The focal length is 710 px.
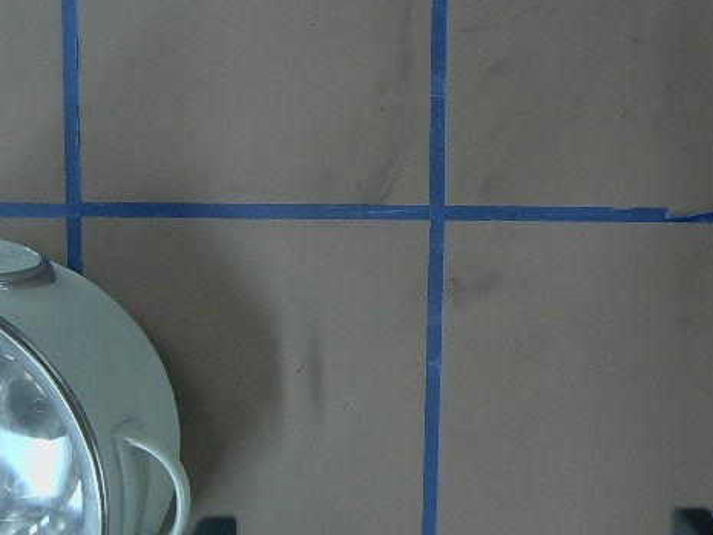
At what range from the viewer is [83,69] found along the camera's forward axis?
0.477 metres

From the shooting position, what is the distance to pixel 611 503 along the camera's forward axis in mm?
481

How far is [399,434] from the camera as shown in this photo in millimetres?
487

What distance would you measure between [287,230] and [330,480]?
6.89 inches

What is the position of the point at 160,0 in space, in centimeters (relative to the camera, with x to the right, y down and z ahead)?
(-12.7, -17.4, 46.8)

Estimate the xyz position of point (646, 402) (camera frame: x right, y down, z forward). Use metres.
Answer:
(0.197, 0.092, 0.472)

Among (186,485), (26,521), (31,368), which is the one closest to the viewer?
(31,368)

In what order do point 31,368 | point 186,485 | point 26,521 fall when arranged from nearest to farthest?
1. point 31,368
2. point 186,485
3. point 26,521

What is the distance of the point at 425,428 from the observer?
48.5cm

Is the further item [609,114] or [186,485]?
[609,114]

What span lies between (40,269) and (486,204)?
0.903 ft

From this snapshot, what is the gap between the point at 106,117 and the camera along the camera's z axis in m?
0.479

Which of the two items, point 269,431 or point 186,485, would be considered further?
point 269,431

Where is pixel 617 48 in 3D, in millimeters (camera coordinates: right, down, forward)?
(169, -143, 450)

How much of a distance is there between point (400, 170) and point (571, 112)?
0.118 metres

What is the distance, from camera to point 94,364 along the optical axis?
0.388 m

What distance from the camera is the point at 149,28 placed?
18.53 inches

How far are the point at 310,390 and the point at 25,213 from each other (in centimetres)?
22.5

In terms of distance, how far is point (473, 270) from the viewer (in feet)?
1.548

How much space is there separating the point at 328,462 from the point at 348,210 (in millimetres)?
174

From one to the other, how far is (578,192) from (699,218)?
0.083m

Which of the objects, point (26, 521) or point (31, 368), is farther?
point (26, 521)

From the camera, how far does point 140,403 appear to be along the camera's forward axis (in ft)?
1.357
